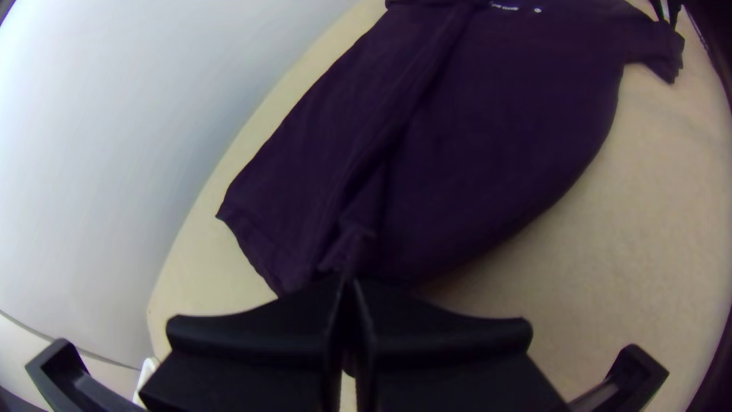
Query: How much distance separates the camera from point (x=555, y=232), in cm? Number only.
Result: 12
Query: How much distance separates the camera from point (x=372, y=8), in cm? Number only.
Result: 42
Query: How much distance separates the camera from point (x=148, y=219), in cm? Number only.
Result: 47
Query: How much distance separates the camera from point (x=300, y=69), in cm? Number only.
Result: 43
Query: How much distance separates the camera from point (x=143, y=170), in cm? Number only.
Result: 43
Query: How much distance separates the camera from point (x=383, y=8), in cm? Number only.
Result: 39
